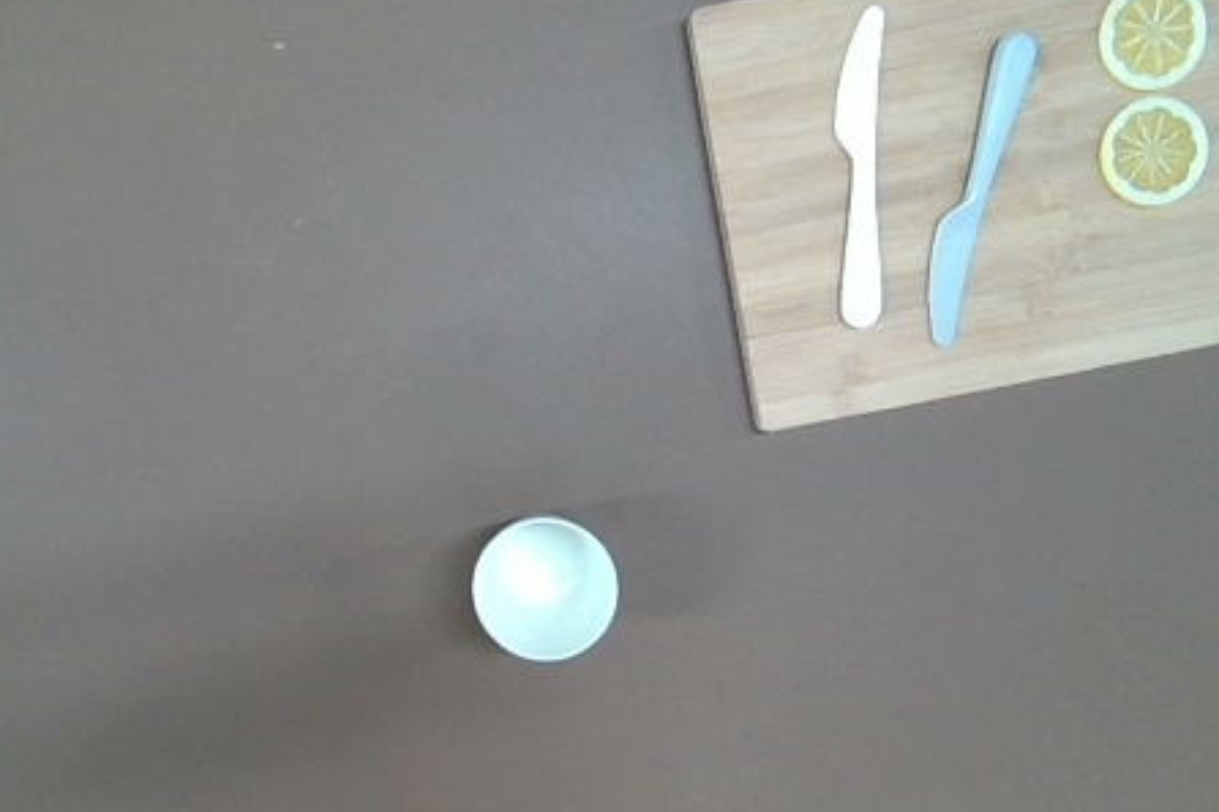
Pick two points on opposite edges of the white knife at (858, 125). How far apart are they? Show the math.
Real span ~ 16.9 cm
Opposite edges: (857, 325), (860, 17)
Span in pixels = sqrt((860 - 857)**2 + (325 - 17)**2) = 308 px
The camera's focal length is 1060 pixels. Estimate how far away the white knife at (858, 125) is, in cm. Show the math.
Distance from the camera = focal length * real span / span in pixels = 1060 * 16.9 / 308 = 58.2 cm
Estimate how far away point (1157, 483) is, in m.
0.623
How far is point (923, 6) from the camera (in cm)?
57.8
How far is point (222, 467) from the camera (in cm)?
63.1
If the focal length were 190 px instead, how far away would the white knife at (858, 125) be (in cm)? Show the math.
Distance from the camera = focal length * real span / span in pixels = 190 * 16.9 / 308 = 10.4 cm
